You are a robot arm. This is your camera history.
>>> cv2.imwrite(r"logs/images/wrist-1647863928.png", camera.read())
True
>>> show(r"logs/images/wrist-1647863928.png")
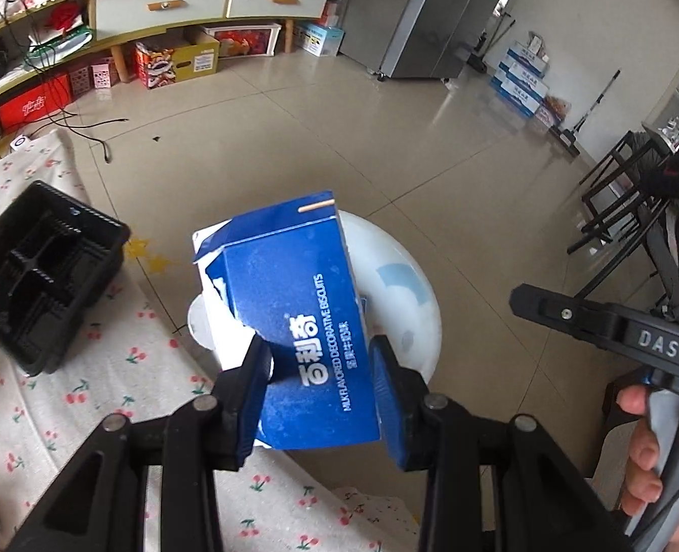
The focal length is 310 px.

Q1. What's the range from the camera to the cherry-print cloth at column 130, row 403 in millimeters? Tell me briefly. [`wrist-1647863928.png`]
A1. Depth: 138 millimeters.

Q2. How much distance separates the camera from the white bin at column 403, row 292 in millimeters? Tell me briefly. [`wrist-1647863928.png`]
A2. Estimated at 288 millimeters.

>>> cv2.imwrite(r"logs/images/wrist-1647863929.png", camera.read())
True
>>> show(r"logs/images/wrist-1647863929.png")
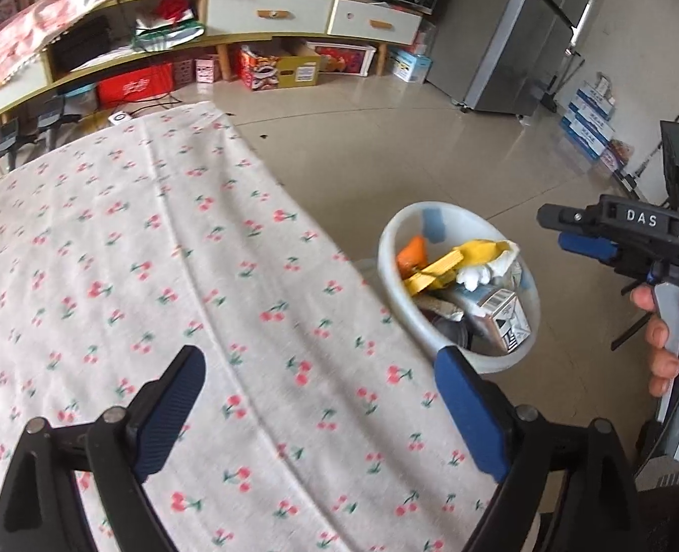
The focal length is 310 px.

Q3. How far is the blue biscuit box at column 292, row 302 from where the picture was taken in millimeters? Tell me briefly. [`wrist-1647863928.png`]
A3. Estimated at 114 millimeters.

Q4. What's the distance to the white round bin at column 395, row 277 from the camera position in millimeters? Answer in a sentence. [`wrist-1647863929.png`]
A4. The camera is 246 millimeters from the white round bin at column 395, row 277.

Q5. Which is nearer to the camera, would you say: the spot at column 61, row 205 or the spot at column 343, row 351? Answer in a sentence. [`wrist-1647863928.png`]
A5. The spot at column 343, row 351 sits closer.

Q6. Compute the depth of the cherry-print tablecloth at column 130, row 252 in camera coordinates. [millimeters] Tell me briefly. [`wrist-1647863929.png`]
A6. Approximately 190 millimeters.

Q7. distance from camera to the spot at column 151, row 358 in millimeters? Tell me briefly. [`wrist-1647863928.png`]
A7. Somewhere near 157 millimeters.

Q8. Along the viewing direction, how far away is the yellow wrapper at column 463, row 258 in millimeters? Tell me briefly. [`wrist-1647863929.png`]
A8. Roughly 257 millimeters.

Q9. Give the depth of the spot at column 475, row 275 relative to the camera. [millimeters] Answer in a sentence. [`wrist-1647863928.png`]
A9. It's roughly 761 millimeters from the lens.

